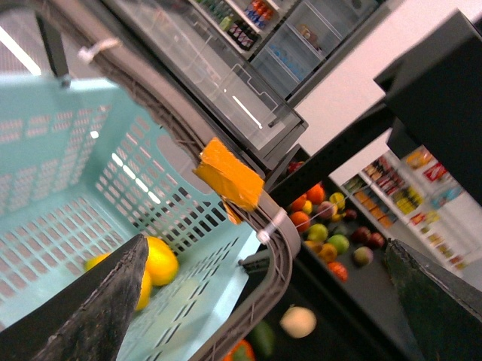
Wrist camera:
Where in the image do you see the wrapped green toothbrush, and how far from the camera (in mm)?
I'd need a view that shows the wrapped green toothbrush, and this one doesn't.
